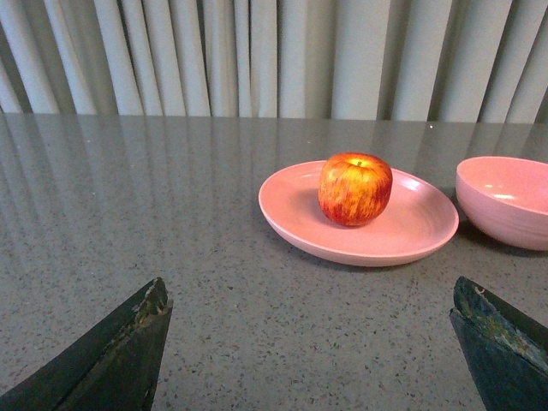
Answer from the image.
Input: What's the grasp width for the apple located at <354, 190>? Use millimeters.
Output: About 67 millimeters across.
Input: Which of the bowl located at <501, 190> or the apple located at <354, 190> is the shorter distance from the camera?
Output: Closer: the apple
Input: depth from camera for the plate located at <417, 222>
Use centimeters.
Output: It's 34.9 centimeters away.
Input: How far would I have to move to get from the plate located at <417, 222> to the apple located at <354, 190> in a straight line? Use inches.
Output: About 3.6 inches, straight-line.
